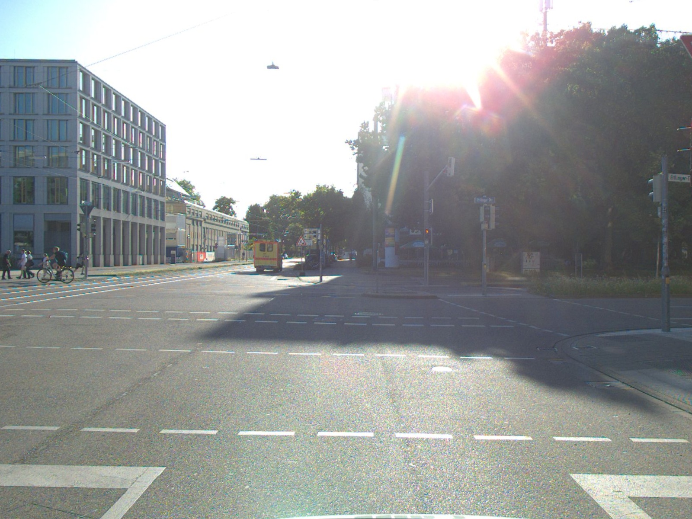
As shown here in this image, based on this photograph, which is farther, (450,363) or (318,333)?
(318,333)

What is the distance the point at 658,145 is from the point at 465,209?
12318mm

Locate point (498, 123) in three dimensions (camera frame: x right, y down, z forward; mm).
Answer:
(9468, -8056, 43100)

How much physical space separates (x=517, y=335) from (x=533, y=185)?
3015cm

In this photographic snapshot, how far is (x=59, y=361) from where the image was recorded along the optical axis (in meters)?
10.1

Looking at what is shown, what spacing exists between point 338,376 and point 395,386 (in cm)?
102

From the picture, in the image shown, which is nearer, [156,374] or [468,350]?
[156,374]

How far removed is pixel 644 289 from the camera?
951 inches

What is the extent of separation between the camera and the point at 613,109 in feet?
135

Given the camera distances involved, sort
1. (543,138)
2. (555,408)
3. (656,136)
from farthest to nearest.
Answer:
(656,136)
(543,138)
(555,408)

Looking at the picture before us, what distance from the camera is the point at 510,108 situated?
41.7 m

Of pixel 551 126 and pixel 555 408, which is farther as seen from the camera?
pixel 551 126

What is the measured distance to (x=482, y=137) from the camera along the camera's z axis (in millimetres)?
46294

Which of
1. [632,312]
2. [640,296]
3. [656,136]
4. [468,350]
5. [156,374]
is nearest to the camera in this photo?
[156,374]

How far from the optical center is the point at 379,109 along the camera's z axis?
51121mm

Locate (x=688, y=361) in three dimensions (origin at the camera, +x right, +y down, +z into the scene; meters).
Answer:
(5.11, 1.45, 10.26)

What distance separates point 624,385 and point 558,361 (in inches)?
78.8

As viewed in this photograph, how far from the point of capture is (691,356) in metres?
10.5

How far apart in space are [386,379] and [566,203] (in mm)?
36622

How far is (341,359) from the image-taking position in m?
10.7

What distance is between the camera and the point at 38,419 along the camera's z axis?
671 centimetres

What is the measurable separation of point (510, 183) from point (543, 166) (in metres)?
2.43

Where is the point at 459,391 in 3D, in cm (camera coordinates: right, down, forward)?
(138, 152, 844)
